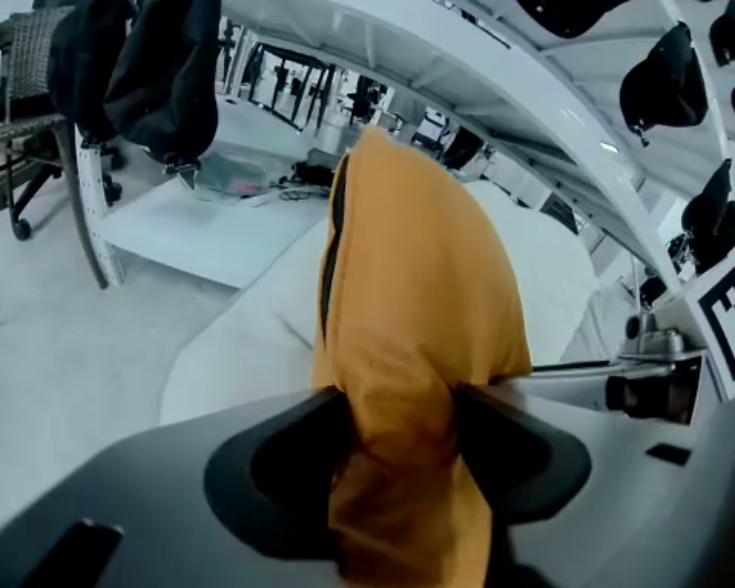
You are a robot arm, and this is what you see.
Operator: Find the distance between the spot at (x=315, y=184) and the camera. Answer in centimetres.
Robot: 73.3 cm
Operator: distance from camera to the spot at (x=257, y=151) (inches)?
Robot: 19.9 in
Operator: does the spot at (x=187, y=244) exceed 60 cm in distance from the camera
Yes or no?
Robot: No
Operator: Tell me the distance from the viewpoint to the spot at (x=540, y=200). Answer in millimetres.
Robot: 2549 mm
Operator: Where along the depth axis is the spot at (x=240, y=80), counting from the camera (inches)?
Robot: 23.5 in
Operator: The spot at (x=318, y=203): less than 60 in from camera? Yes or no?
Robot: Yes
